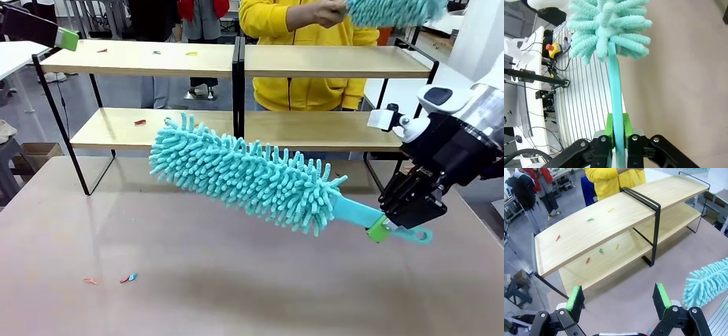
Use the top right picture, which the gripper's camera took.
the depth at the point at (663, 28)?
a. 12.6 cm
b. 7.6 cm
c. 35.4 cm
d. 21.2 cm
c
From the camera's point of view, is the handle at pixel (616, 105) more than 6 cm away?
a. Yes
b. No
a
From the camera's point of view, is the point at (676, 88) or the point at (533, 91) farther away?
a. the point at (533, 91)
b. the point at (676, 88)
a
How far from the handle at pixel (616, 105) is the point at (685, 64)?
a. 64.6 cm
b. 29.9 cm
b
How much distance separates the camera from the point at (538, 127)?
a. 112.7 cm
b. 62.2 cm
b
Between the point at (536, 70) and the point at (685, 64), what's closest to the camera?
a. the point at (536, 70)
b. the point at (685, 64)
b
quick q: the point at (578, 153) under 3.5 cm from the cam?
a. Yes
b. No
b
